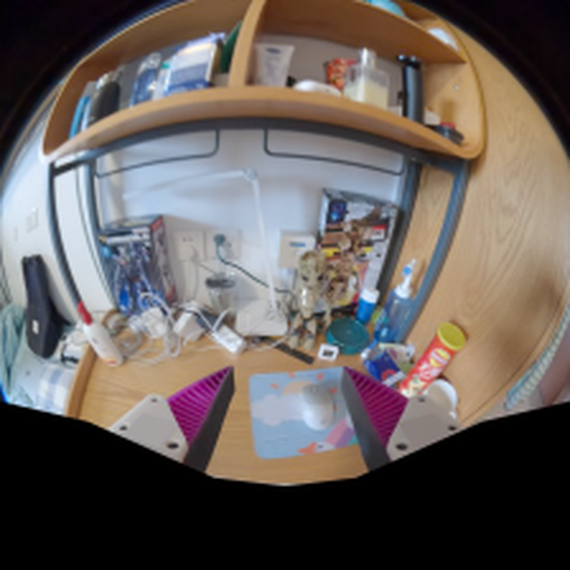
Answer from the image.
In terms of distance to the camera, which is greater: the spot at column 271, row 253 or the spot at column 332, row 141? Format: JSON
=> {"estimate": "spot at column 271, row 253"}
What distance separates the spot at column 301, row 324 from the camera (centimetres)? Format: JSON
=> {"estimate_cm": 56.2}
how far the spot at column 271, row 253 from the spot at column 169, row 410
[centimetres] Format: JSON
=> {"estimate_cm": 53.8}
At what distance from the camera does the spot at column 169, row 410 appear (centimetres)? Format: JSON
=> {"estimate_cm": 8.4}
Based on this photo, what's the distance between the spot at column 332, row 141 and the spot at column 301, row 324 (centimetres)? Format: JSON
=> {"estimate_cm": 46.6}
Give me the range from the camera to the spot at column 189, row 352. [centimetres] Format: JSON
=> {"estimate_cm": 52.2}
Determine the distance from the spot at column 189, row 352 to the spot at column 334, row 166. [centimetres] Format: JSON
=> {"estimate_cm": 59.8}
